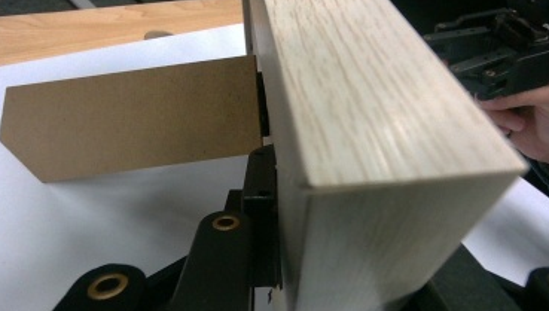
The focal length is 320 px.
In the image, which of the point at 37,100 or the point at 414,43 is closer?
the point at 414,43

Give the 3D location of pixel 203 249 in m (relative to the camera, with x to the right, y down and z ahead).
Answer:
(-0.015, 0.019, 0.066)

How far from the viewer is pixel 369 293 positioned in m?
0.060

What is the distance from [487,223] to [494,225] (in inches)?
0.49

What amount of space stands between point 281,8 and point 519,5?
0.256m

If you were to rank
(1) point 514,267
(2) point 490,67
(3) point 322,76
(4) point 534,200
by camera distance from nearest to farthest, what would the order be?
(3) point 322,76, (2) point 490,67, (1) point 514,267, (4) point 534,200

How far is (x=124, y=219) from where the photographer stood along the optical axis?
21.2 centimetres

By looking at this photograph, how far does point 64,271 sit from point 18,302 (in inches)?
0.92

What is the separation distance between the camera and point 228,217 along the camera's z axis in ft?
0.252

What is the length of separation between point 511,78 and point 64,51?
396 mm

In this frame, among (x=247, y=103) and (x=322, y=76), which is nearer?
(x=322, y=76)

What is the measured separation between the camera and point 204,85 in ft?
0.594

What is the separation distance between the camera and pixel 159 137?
0.187 m

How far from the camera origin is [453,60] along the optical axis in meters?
0.263

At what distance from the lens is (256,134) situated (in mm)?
183

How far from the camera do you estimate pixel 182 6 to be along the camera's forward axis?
48.5 cm

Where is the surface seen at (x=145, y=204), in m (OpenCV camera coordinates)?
(-0.090, 0.034, 0.224)

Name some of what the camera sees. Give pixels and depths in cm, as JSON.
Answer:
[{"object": "brown fibreboard easel leg", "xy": [133, 125], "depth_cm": 18.6}]
